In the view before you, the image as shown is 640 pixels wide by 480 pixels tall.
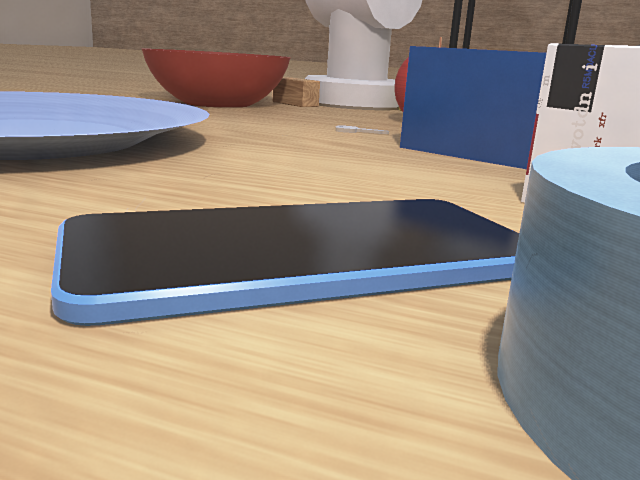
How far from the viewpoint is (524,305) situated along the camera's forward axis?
4.51 inches

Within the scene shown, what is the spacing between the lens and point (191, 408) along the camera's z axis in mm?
113

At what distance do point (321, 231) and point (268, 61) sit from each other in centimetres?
46.2

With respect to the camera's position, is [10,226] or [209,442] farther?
[10,226]

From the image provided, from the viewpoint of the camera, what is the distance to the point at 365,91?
2.339 feet

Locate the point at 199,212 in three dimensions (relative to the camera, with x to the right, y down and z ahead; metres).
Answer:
(-0.045, -0.010, 0.215)

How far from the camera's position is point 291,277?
16.0 cm

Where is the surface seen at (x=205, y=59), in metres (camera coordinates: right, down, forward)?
(-0.118, -0.186, 0.590)

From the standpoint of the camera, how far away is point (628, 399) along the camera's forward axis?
0.290 ft

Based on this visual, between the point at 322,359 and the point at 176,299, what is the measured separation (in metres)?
0.042

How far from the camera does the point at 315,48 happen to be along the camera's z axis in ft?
10.890

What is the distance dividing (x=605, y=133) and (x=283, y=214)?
0.149m

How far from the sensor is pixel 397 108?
0.746 meters

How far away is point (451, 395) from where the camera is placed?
0.403 feet

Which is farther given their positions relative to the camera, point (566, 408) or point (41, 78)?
point (41, 78)

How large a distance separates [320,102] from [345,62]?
0.060 metres

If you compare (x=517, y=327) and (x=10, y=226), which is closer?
(x=517, y=327)
